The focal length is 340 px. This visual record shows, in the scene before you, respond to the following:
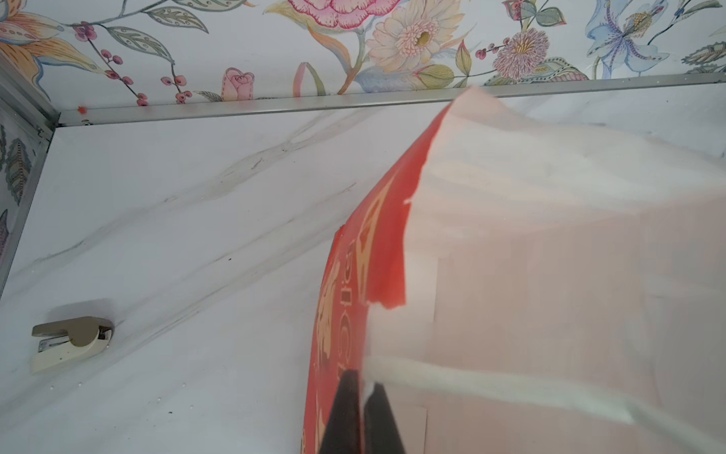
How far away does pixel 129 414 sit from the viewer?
0.337 meters

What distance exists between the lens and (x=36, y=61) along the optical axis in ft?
1.344

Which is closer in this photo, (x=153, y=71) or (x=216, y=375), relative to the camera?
(x=216, y=375)

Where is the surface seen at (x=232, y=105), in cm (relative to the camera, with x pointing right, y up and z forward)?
(-19.7, 17.3, 49.8)

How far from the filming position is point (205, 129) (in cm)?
46.7

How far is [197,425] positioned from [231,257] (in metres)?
0.157

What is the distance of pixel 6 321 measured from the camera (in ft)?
1.179

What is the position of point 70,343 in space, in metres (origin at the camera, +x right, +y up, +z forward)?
(-0.281, -0.104, 0.334)

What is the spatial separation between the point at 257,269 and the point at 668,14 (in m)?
0.720

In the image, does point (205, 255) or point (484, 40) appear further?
point (484, 40)

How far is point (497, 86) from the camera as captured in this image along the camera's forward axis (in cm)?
56.1

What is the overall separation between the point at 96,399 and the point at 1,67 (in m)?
0.386

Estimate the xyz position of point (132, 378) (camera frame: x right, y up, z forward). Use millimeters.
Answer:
(-229, -140, 349)

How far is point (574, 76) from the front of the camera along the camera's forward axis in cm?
59.4

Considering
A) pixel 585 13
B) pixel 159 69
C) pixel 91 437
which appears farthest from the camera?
pixel 585 13

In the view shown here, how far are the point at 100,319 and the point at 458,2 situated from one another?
1.805 ft

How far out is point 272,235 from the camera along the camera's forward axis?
0.415 m

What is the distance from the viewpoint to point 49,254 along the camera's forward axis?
0.388m

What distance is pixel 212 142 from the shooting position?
18.08 inches

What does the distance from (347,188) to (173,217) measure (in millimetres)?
217

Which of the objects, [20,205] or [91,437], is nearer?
[91,437]

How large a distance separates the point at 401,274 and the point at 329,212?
341 mm

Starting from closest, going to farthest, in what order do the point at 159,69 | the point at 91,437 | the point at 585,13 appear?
1. the point at 91,437
2. the point at 159,69
3. the point at 585,13
